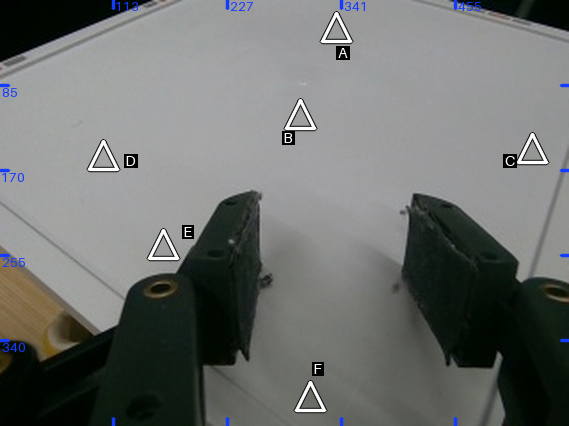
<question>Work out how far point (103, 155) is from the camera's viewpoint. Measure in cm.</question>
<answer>14.7cm</answer>
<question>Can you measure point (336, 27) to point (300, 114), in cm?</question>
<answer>8.5cm</answer>
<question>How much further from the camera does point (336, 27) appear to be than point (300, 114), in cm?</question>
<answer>5.2cm</answer>
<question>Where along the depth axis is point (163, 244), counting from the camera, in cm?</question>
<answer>12.0cm</answer>
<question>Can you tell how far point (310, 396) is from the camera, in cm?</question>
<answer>9.1cm</answer>
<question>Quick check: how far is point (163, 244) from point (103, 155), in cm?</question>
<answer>5.1cm</answer>
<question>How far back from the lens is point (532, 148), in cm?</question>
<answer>14.7cm</answer>
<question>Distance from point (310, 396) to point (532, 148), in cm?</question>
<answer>12.8cm</answer>
